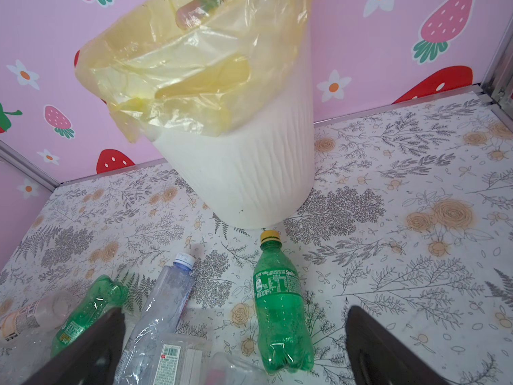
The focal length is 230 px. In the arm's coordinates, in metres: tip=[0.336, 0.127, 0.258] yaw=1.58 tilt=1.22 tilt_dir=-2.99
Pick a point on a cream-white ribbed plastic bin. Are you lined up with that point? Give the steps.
Cream-white ribbed plastic bin: at (241, 176)
Spot straight below the gripper: (306, 377)
Error right in the image ≈ -0.024 m
Error up in the image ≈ 0.179 m
Image right, in the arm's axes = (cos(yaw), sin(yaw)) = (cos(1.58), sin(1.58)) = (-0.009, 1.000)
Image up, in the arm's axes = (-sin(yaw), cos(yaw)) = (-1.000, -0.009)
Move = error right * image right + error up * image up = -0.024 * (-0.009, 1.000) + 0.179 * (-1.000, -0.009) = (-0.179, -0.026) m
Target = tip + move = (0.336, 0.127) + (-0.179, -0.026) = (0.157, 0.101) m
Distance to move = sqrt((-0.179)^2 + (-0.026)^2) = 0.181 m
Lined up (within 0.02 m)? 0.181 >= 0.02, so no
